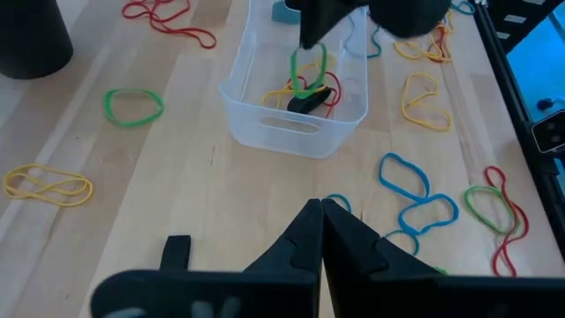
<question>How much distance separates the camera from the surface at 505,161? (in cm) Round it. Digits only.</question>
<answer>37</answer>
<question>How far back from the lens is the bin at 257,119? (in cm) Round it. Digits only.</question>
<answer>27</answer>
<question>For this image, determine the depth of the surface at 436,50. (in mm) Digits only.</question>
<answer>452</answer>
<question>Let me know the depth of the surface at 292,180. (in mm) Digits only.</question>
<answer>310</answer>
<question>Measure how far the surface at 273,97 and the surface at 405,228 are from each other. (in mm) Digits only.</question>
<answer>215</answer>
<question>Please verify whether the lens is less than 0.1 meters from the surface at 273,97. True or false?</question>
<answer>false</answer>
